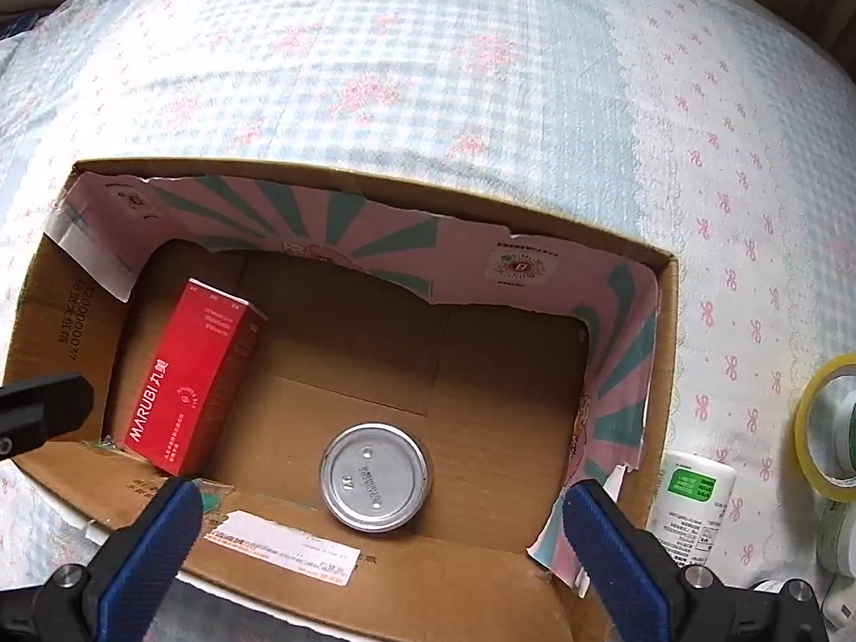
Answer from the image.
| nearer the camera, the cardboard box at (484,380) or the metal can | The metal can. |
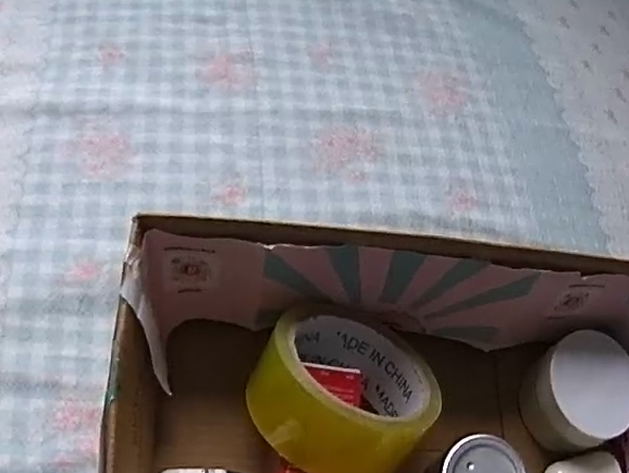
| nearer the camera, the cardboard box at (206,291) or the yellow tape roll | The yellow tape roll. |
